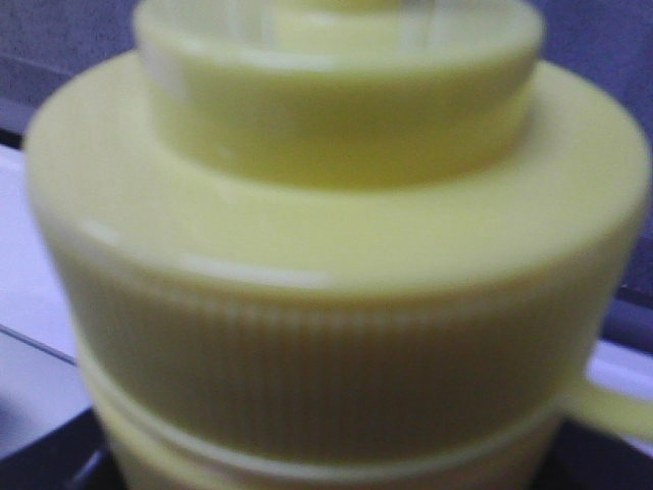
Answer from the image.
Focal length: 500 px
pixel (x=270, y=418) depth estimate: 7.2 centimeters
3D dist pixel (x=270, y=418) to pixel (x=314, y=409): 0.6 centimeters
depth reading for pixel (x=438, y=34): 16.4 centimeters
depth order pixel (x=184, y=393) vs pixel (x=328, y=141) - farther: pixel (x=328, y=141)
sensor-to-pixel (x=84, y=198) distance: 9.2 centimeters
sensor-to-pixel (x=314, y=409) distance: 7.3 centimeters
measured depth of pixel (x=278, y=217): 8.7 centimeters
